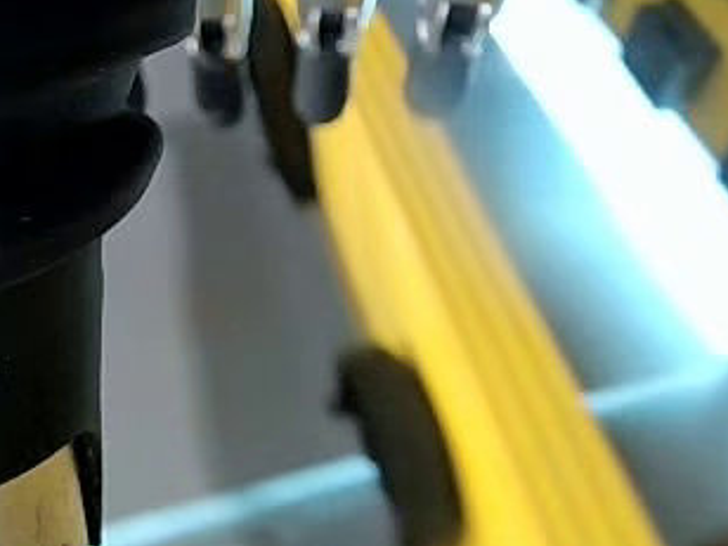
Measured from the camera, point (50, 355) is 74 mm away.
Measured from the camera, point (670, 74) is 873 mm away.
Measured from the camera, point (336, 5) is 166 mm away.
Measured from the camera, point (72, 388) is 80 mm away.
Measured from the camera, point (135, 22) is 61 mm away.
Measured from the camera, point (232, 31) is 159 mm away.
